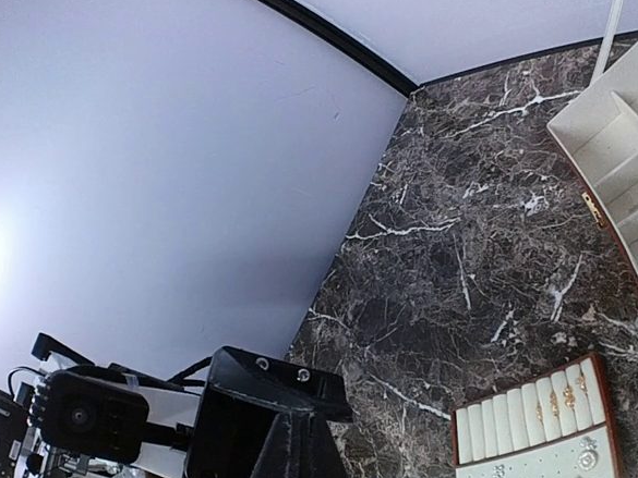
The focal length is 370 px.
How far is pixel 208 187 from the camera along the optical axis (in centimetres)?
67.0

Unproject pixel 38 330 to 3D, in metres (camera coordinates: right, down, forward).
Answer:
(-0.542, 0.180, 0.568)

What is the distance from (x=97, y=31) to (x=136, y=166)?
0.933 feet

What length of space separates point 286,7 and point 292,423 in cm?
77.0

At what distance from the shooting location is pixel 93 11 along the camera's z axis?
0.531 metres

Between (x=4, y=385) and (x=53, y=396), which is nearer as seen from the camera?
(x=53, y=396)

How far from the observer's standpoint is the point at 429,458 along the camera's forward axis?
0.347 m

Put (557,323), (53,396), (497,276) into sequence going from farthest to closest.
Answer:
(497,276) → (557,323) → (53,396)

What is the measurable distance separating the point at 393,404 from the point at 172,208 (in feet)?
1.632

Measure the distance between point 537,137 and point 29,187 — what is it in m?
0.813

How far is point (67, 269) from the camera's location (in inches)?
22.91

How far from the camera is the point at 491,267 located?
40.0 centimetres

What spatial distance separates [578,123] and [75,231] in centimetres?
77.0

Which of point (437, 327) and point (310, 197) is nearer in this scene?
point (437, 327)

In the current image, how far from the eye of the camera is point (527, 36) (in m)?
0.452

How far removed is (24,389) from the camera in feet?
0.985

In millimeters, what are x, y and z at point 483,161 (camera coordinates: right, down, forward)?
(231, -107, 482)

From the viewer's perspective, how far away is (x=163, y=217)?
2.110ft

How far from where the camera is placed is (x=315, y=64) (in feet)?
2.354

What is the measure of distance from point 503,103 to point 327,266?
0.469 m

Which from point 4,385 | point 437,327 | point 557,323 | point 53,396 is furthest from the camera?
point 4,385

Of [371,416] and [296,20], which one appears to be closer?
[371,416]

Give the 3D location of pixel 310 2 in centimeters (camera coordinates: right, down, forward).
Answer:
(-1.2, -47.2, 64.4)
